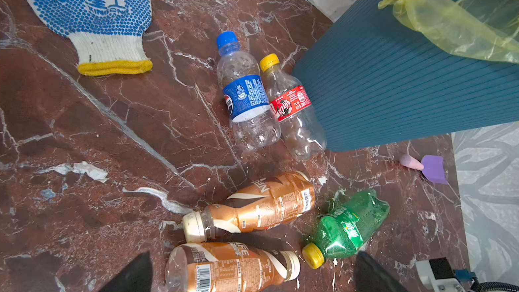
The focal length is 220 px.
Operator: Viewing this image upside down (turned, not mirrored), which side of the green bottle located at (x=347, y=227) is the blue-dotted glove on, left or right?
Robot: right
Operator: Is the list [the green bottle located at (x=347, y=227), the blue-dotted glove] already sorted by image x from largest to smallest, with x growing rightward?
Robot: yes
